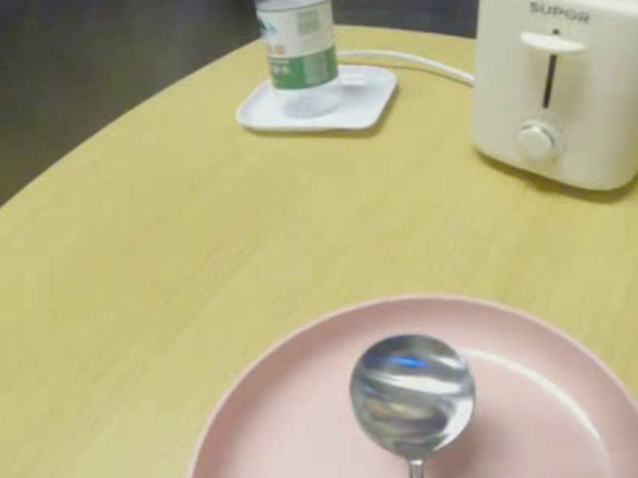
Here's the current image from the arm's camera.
How far away from the viewer does pixel x=624, y=82 sit, in m? Digits only. Answer: 0.275
Report the point-to-point distance between pixel x=434, y=279 and pixel x=498, y=455. In m, please. Digits only. Answer: 0.130
Which object lies further away from the lens, pixel x=322, y=348 or pixel x=434, y=279? Answer: pixel x=434, y=279
2 metres: is pixel x=181, y=35 farther than that from the camera? Answer: no
Is pixel x=429, y=214 farther from the camera than pixel x=15, y=124? Answer: no
What depth would a depth sensor at the camera report for pixel x=498, y=455, in m? Digits only. Answer: 0.209
